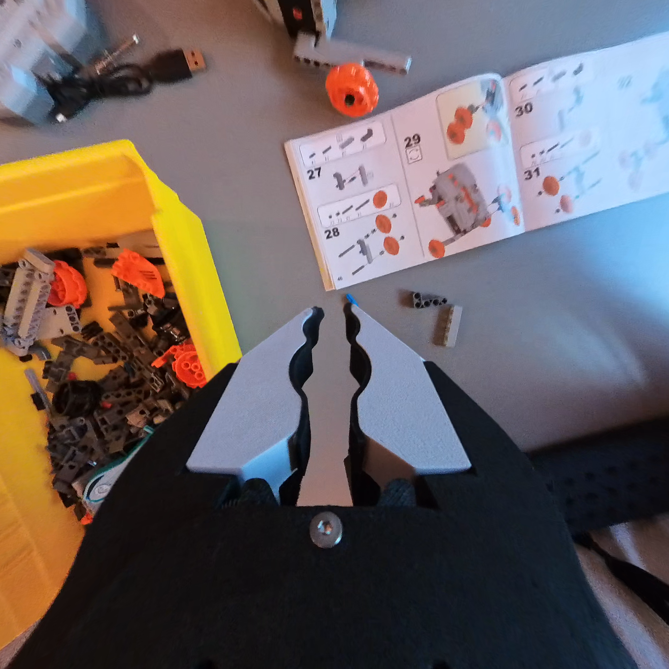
Query: how far is the open instruction booklet at pixel (362, 202) from the yellow bin at pixel (174, 231) in real life
Answer in cm. Answer in a sentence.
Result: The open instruction booklet at pixel (362, 202) lies at a distance from the yellow bin at pixel (174, 231) of about 15.0 cm.
Query: In terms of distance to the camera, which is greater: the spot at pixel (170, 137) or the spot at pixel (337, 647)? Answer in a sentence.
Result: Between the spot at pixel (170, 137) and the spot at pixel (337, 647), the object deeper in the scene is the spot at pixel (170, 137).
Query: I'd like the distance from the camera to the grey beam at pixel (448, 325). Answer in cm. Answer in a sentence.
Result: From where the picture was taken, the grey beam at pixel (448, 325) is about 25.7 cm away.
Query: For this photo, is the yellow bin at pixel (174, 231) or the open instruction booklet at pixel (362, 202) closer to the camera? Answer in a sentence.
Result: Of the two, the yellow bin at pixel (174, 231) and the open instruction booklet at pixel (362, 202), the one nearest the camera is the yellow bin.
Query: Distance, the grey beam at pixel (448, 325) to the spot at pixel (551, 3)? Answer in cm. Answer in a sentence.
Result: In the real scene, the grey beam at pixel (448, 325) and the spot at pixel (551, 3) are separated by 26.5 cm, point to point.
